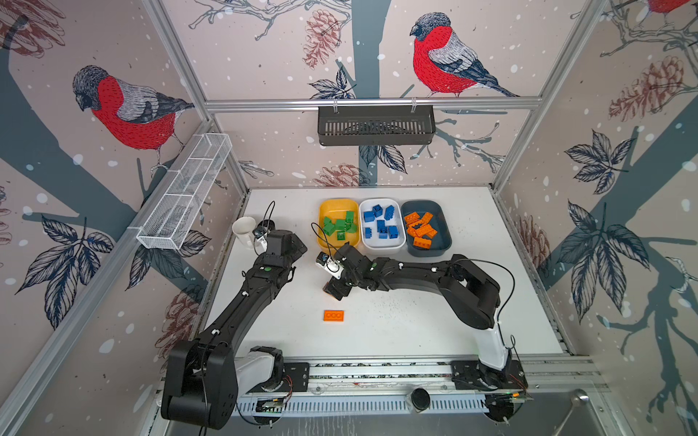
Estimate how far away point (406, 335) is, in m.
0.828
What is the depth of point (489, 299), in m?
0.521
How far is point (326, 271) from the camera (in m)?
0.799
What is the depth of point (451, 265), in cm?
53.9
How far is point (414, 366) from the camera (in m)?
0.774
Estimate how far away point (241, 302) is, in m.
0.516
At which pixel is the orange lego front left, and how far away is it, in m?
(329, 315), 0.854 m
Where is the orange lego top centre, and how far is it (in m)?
(424, 243), 1.017 m
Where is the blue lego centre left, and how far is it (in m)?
(369, 216), 1.117 m
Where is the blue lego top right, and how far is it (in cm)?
(393, 231), 105.2 cm
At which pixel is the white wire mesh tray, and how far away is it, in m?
(205, 154), 0.915 m
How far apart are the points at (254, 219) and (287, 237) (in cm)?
37.1
